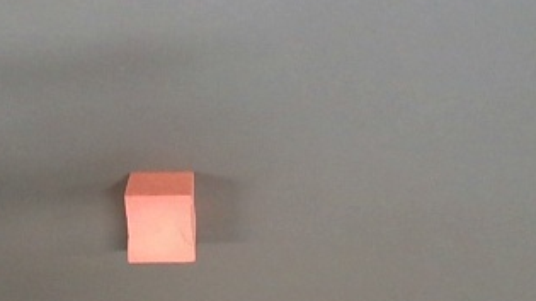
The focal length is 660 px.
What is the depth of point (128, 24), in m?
0.58
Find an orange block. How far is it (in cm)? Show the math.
Position in the image: (159, 198)
Opposite edges: (159, 172), (159, 262)
Apparent span = 262 - 172 = 90 px
Actual span: about 8.1 cm
Depth = focal length * actual span / apparent span = 660 * 8.1 / 90 = 59.4 cm
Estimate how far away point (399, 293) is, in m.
0.65
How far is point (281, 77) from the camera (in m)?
0.59
